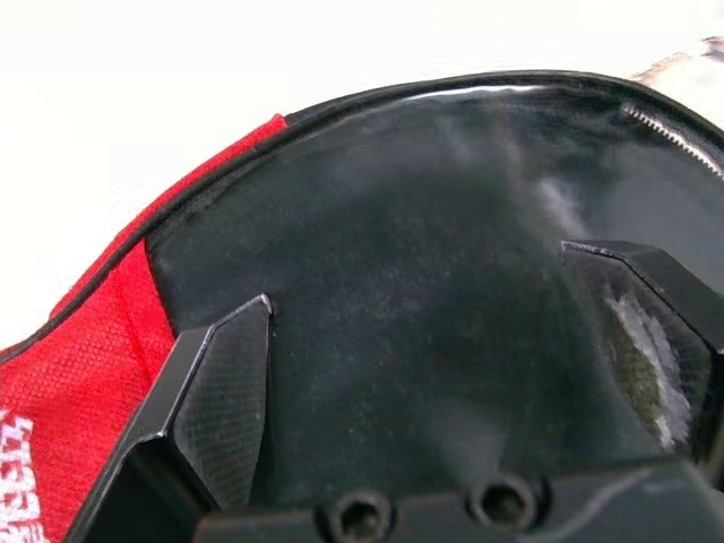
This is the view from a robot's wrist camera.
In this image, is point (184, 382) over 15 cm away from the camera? no
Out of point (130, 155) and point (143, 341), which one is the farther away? point (130, 155)
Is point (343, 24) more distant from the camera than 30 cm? no
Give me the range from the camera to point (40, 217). 11.8 cm
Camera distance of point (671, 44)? 17.0 cm
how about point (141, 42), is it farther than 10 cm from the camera yes
